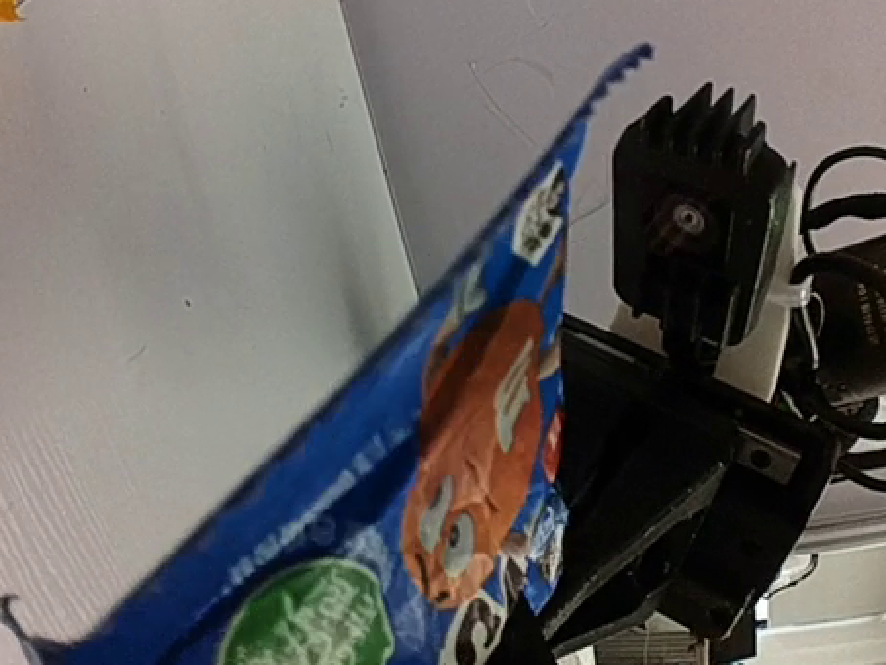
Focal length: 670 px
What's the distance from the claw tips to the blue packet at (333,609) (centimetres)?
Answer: 4.8
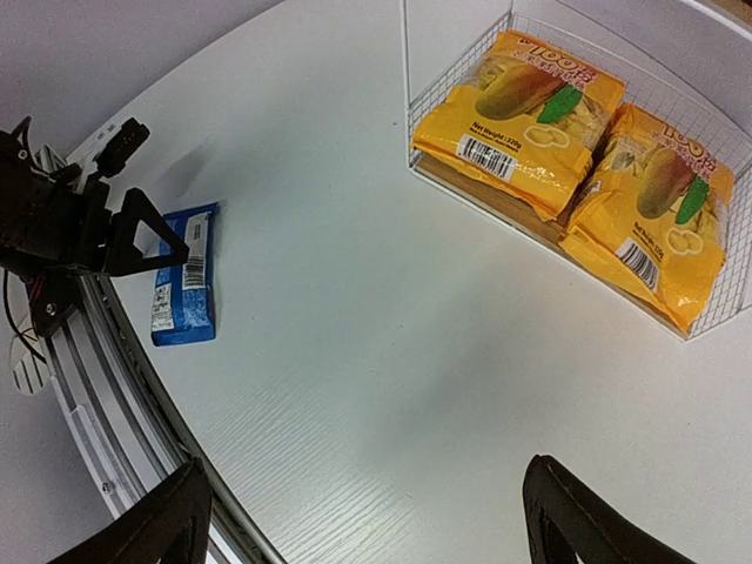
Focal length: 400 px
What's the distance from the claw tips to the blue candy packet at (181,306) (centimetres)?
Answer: 29.1
